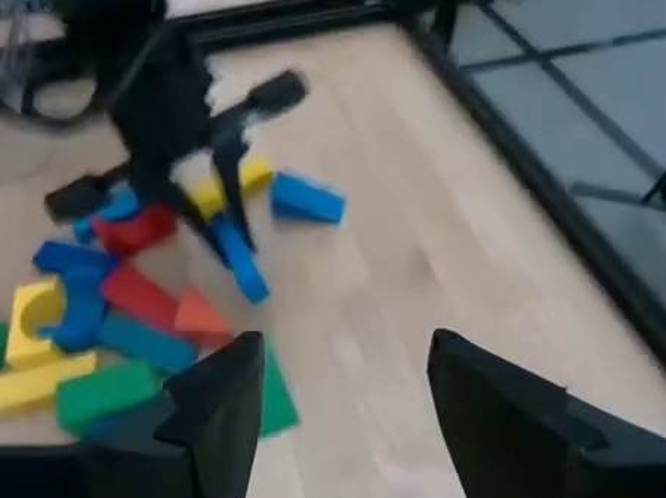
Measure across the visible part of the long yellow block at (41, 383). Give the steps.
Actual size ≈ 2.5 cm
Endpoints: (37, 367), (46, 403)
Size in the image = √((46 - 37)² + (403 - 367)²) = 37 px
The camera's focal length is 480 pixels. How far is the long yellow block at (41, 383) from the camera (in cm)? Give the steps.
Distance = focal length × actual size / size in the image = 480 × 2.5 / 37 = 32.4 cm
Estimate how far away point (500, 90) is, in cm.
189.1
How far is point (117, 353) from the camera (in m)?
0.342
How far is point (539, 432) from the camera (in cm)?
6.6
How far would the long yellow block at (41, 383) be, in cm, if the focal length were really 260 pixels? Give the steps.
Distance = focal length × actual size / size in the image = 260 × 2.5 / 37 = 17.6 cm
